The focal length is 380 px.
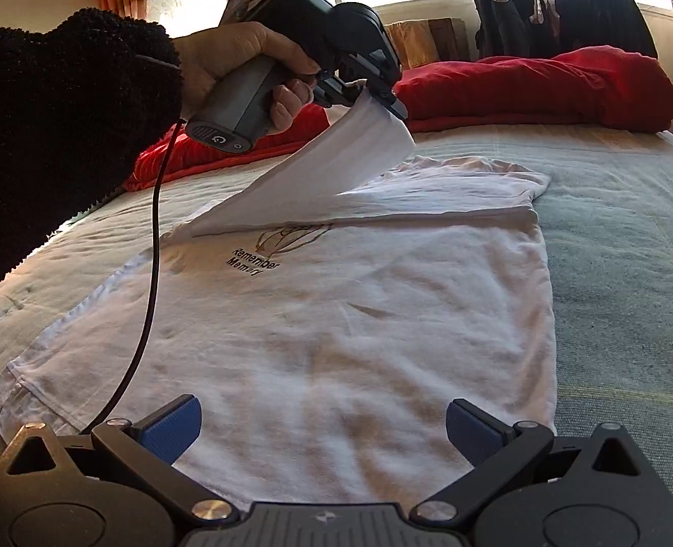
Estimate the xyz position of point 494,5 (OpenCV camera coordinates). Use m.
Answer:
(0.623, -1.080, 1.139)

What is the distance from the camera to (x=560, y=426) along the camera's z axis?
0.14 metres

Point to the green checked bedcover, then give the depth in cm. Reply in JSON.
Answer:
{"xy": [645, 268], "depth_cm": 21.6}

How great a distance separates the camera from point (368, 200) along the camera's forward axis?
41.3 centimetres

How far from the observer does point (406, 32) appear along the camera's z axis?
156.3cm

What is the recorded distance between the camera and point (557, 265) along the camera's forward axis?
0.24 m

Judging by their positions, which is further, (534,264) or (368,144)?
(368,144)

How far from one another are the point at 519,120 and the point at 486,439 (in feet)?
2.58

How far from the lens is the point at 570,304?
0.20 metres

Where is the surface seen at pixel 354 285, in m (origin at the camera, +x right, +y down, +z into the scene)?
(0.013, 0.008, 0.268)

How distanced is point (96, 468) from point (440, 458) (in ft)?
0.43

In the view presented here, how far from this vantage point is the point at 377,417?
6.66 inches

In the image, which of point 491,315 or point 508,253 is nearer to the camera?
point 491,315

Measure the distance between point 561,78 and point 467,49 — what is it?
52.39 inches

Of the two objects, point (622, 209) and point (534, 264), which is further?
point (622, 209)

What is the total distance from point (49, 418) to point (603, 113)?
0.97 meters

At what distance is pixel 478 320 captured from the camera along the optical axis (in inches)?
8.20

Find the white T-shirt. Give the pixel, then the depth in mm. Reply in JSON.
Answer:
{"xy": [339, 319], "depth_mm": 240}

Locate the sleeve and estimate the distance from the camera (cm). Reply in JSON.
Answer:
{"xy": [334, 171], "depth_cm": 38.1}

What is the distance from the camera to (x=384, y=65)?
0.901ft
